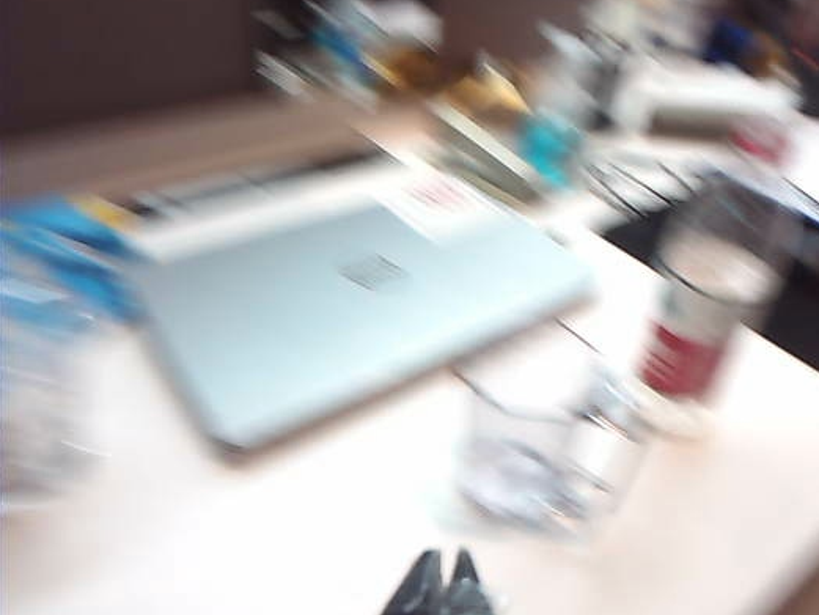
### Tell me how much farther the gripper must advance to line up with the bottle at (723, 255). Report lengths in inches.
Approx. 12.2 in.

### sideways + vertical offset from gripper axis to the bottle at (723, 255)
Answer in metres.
Move 0.128 m right and 0.103 m down.

